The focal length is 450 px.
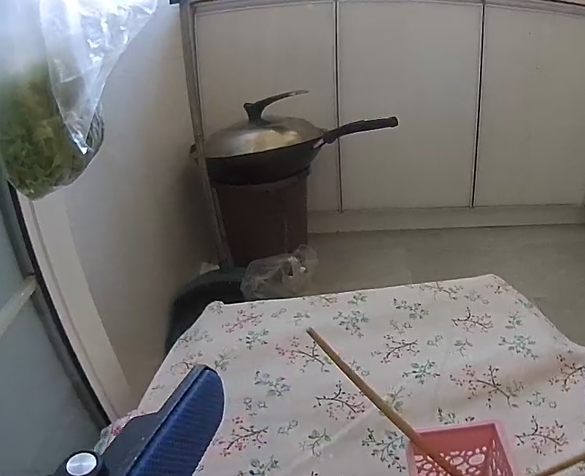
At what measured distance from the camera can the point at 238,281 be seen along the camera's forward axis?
99.5cm

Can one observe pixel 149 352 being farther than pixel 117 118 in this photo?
Yes

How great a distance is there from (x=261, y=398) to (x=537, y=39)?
3.798 feet

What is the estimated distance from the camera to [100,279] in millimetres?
720

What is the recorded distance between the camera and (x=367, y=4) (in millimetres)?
1070

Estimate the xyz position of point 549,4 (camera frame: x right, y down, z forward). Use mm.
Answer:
(673, -669, 980)

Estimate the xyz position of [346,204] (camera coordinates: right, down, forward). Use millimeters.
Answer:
(162, -102, 1344)

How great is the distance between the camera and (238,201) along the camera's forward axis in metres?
1.066

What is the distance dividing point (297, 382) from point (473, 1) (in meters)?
1.066

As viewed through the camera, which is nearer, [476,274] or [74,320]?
[74,320]

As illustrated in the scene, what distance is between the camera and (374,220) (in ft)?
4.473

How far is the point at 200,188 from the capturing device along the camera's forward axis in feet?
4.028

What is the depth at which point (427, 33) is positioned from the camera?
42.62 inches

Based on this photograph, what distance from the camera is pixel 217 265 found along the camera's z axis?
4.205 feet

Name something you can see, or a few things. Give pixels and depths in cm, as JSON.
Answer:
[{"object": "floral tablecloth", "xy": [292, 389], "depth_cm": 48.5}, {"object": "brown bin", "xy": [265, 220], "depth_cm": 108.5}]

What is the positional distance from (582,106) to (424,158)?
0.519 m

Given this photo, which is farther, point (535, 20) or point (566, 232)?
point (566, 232)

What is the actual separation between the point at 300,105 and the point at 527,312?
0.871 meters
